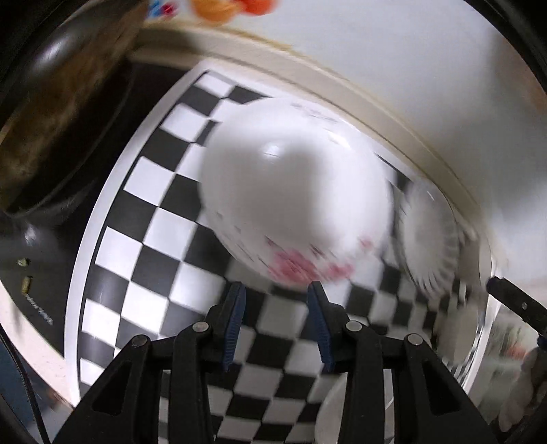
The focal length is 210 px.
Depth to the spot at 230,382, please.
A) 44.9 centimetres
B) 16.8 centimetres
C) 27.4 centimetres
B)

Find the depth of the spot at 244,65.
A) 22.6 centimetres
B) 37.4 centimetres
A)

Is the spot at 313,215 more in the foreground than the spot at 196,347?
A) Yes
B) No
B)

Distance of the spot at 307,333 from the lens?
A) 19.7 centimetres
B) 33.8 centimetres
A)

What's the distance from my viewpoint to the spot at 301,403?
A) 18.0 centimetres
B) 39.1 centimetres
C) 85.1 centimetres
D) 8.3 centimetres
A)

